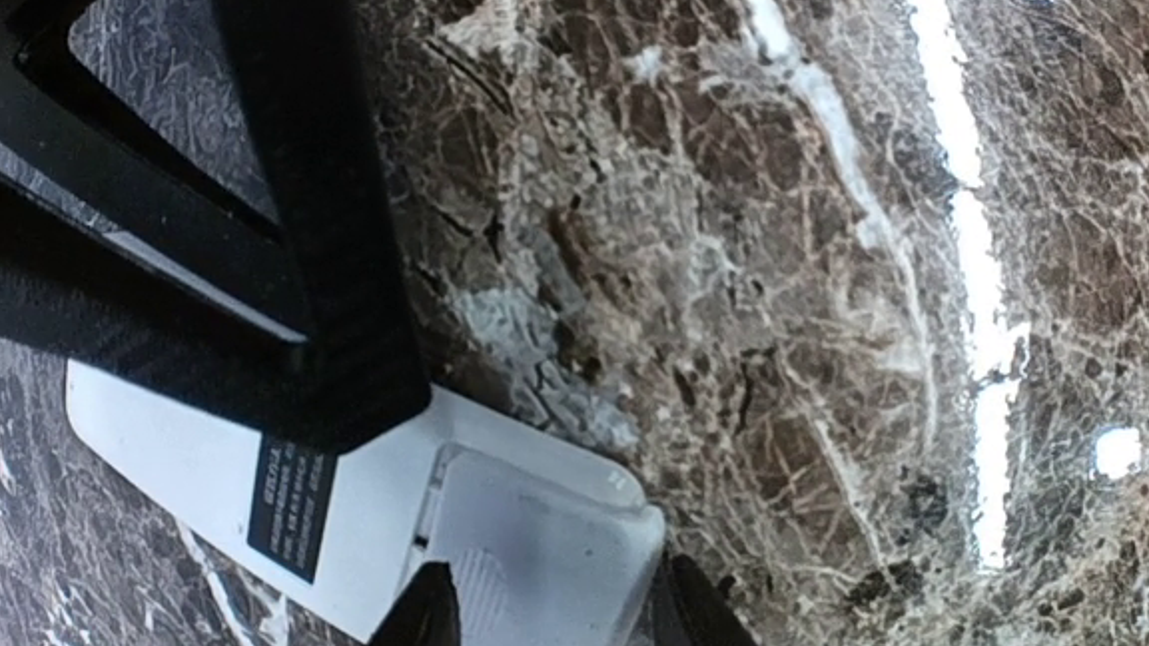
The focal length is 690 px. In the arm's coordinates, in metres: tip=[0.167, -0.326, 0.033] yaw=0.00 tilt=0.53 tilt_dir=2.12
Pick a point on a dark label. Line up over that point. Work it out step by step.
Dark label: pixel (294, 477)
Spot straight below the gripper: (562, 580)
Gap right in the picture: about -0.050 m
Gap up in the picture: about 0.010 m
Picture right, in the arm's axes = (cos(yaw), sin(yaw)) = (cos(0.00), sin(0.00)) = (1.000, 0.000)
Picture up, in the arm's axes = (-sin(yaw), cos(yaw)) = (0.000, 1.000)
Move = gap right * picture right + gap up * picture up = -0.050 * (1.000, 0.000) + 0.010 * (0.000, 1.000) = (-0.050, 0.010) m
Goal = tip + move = (0.167, -0.326) + (-0.050, 0.010) = (0.117, -0.316) m
Length of the move = sqrt((-0.050)^2 + 0.010^2) = 0.051 m
Already lined up (within 0.02 m)? 0.051 >= 0.02, so no
